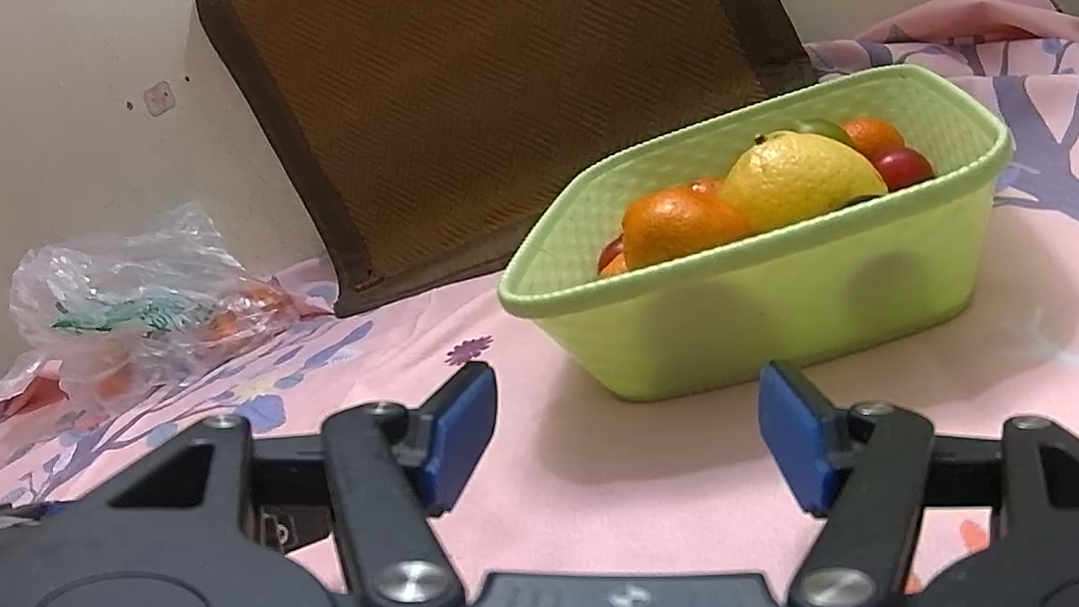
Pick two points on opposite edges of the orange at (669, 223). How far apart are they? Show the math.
Physical size: about 3.7 cm
Edges: (623, 237), (731, 206)
Apparent size = sqrt((731 - 623)^2 + (237 - 206)^2) = 112 px
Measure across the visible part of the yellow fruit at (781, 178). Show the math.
Physical size: about 5.0 cm
Edges: (723, 198), (859, 154)
Apparent size = sqrt((859 - 723)^2 + (198 - 154)^2) = 143 px
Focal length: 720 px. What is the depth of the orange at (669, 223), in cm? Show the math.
Depth = focal length * physical size / apparent size = 720 * 3.7 / 112 = 23.8 cm
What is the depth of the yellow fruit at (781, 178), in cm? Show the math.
Depth = focal length * physical size / apparent size = 720 * 5.0 / 143 = 25.2 cm
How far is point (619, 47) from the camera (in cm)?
48.1
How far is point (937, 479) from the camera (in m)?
0.083
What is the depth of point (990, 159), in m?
0.183
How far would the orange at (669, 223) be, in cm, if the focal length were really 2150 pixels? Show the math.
Depth = focal length * physical size / apparent size = 2150 * 3.7 / 112 = 71.0 cm
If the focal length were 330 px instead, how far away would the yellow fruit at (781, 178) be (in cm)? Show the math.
Depth = focal length * physical size / apparent size = 330 * 5.0 / 143 = 11.5 cm
